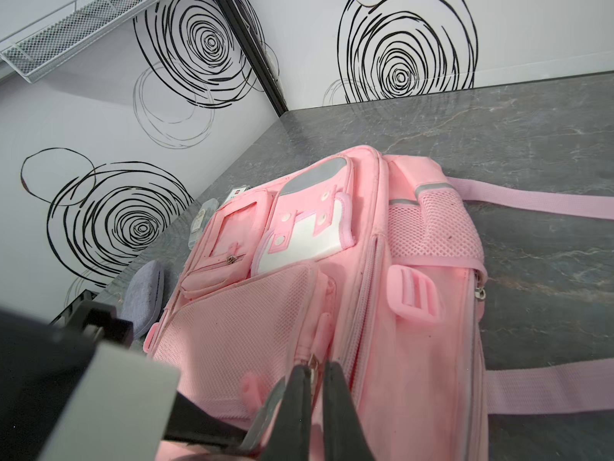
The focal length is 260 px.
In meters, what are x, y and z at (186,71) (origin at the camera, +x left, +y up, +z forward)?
(0.317, 0.394, 0.689)

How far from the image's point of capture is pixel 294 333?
159 millimetres

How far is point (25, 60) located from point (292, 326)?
680mm

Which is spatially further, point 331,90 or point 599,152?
point 331,90

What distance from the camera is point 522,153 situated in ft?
0.992

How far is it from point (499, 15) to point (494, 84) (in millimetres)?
97

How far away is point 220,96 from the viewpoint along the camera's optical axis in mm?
755

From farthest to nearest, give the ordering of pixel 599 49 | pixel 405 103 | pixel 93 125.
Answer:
1. pixel 93 125
2. pixel 405 103
3. pixel 599 49

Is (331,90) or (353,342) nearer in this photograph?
(353,342)

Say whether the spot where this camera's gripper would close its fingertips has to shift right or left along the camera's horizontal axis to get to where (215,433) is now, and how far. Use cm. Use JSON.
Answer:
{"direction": "left", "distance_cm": 4.7}

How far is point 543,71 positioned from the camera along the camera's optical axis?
38.9 centimetres

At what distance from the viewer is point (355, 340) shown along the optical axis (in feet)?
0.456

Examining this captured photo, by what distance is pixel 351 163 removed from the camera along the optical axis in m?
0.287

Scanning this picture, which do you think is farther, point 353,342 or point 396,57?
point 396,57

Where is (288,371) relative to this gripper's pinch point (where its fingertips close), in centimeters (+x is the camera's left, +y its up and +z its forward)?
(1.2, -2.4, 5.1)

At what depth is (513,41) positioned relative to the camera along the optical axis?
39.3 centimetres

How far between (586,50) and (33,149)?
38.48 inches

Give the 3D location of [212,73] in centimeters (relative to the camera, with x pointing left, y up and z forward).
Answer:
(26.3, 41.4, 72.9)

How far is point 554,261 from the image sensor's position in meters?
0.218

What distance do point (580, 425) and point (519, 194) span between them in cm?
19.9

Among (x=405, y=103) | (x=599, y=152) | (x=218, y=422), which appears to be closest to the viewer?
(x=218, y=422)

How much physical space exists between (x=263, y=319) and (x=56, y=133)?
0.672 m

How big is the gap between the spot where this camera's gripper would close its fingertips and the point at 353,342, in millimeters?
50

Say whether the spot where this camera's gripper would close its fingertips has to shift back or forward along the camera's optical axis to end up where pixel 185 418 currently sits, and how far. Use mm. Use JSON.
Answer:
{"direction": "forward", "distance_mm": 28}

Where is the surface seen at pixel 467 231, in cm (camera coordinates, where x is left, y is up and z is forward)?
(-12.2, -0.1, 19.1)

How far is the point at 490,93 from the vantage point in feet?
1.316

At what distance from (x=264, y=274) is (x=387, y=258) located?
103 millimetres
